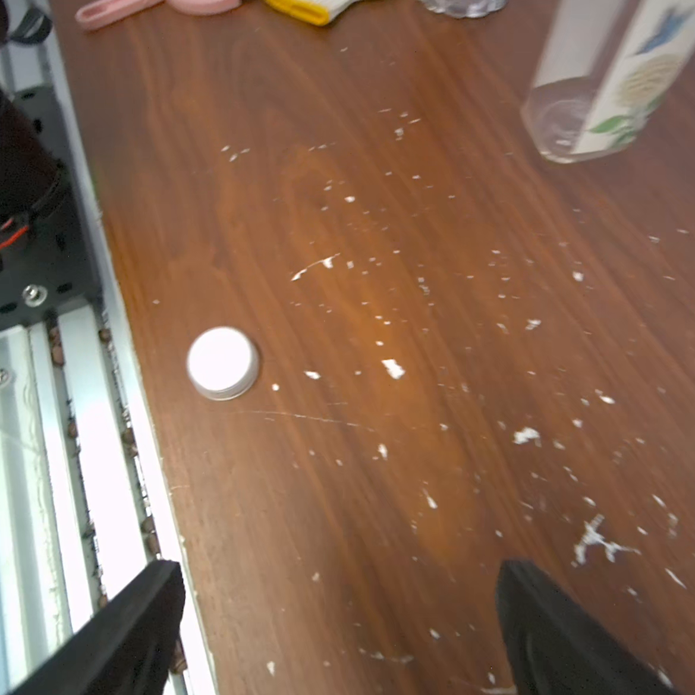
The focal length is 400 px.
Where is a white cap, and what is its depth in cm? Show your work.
Pixel: (223, 364)
Opposite edges: (201, 334), (243, 392)
Apparent size = √((243 − 201)² + (392 − 334)²) = 72 px
True size ≈ 4.3 cm
Depth = focal length × true size ÷ apparent size = 400 × 4.3 ÷ 72 = 23.9 cm
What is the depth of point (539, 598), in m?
0.079
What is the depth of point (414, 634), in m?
0.197
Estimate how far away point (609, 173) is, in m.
0.317
